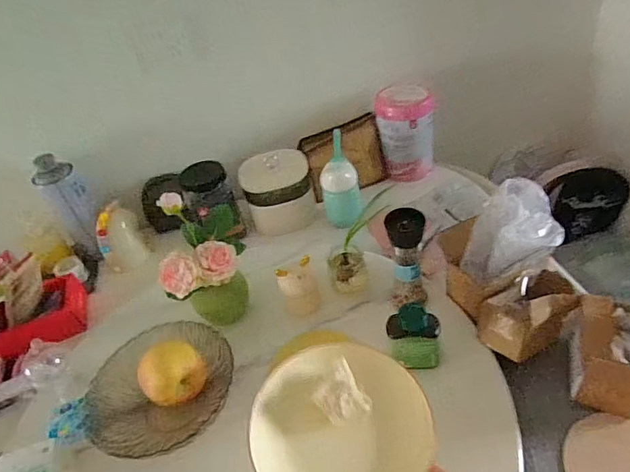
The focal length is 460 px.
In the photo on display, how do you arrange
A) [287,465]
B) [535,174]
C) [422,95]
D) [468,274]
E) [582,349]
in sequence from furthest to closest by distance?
[535,174] > [422,95] > [468,274] > [582,349] > [287,465]

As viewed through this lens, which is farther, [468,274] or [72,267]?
[72,267]

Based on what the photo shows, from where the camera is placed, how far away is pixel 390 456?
524 mm

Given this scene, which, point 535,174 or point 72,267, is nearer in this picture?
point 72,267

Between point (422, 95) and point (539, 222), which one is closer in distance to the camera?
point (539, 222)

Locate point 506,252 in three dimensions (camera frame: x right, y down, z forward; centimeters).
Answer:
(29.3, 2.5, 68.8)

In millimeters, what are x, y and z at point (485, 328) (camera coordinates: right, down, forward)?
(260, 142, 688)

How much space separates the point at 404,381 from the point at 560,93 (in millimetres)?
1084

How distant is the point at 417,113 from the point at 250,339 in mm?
604

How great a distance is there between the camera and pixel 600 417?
1.998 ft

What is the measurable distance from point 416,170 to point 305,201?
0.883 feet

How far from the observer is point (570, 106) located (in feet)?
4.109

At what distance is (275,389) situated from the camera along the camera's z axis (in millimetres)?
545

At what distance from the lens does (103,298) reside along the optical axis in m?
0.979

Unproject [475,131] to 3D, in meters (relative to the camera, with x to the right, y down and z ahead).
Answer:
(0.500, -0.325, 1.403)

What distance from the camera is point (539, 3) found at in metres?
1.195

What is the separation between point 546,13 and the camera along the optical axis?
1.194 meters

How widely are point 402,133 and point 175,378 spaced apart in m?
0.682

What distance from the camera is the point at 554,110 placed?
1281 mm

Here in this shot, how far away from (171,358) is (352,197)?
46.5cm

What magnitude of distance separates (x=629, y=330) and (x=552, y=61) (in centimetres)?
90.2

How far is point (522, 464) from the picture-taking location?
57.3 centimetres

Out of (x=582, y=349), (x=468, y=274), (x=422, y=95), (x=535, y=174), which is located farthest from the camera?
(x=535, y=174)
